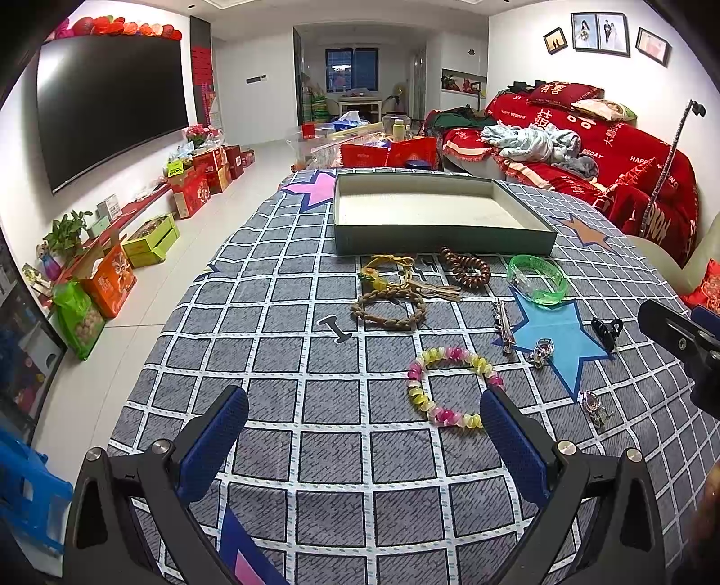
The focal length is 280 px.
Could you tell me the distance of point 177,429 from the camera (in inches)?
6.04

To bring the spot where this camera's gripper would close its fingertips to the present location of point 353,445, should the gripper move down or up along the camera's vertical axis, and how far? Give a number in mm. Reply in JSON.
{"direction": "down", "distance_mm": 48}

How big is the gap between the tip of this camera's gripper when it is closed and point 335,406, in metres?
0.056

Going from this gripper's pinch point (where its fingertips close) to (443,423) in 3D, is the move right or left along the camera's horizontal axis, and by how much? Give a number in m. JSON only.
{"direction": "right", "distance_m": 0.051}

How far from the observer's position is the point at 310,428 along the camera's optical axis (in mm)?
162

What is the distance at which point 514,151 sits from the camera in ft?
4.267

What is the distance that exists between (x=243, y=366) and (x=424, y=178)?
16.32 inches

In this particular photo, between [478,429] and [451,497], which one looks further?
[478,429]

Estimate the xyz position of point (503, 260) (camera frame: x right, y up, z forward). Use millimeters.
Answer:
(168, 57, 300)

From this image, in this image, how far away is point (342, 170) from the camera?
56.5 centimetres

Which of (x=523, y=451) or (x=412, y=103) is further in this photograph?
(x=412, y=103)

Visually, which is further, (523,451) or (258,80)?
(258,80)

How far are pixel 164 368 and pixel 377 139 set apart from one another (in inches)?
46.76

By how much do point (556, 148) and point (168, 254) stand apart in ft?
8.314

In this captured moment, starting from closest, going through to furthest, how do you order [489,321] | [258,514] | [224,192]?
[258,514]
[489,321]
[224,192]

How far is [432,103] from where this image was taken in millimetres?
3810

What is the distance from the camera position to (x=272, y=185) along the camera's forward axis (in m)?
2.214

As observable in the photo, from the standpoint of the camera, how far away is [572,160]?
1.179 m

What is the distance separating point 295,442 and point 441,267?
0.223 meters

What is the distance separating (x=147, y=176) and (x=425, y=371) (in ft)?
8.857

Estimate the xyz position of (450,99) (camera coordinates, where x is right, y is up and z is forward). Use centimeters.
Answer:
(145.1, 347.2, 349.5)

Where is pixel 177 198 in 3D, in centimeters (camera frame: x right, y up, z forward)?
(-144.2, 85.1, 169.0)

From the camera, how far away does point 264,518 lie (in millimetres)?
116

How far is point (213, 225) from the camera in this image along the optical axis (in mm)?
1671

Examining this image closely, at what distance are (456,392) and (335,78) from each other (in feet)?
20.365

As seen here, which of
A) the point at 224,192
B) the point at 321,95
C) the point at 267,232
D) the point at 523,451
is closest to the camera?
the point at 523,451

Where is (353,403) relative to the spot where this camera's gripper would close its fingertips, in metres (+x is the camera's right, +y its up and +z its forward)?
(-0.006, -0.028, 0.045)
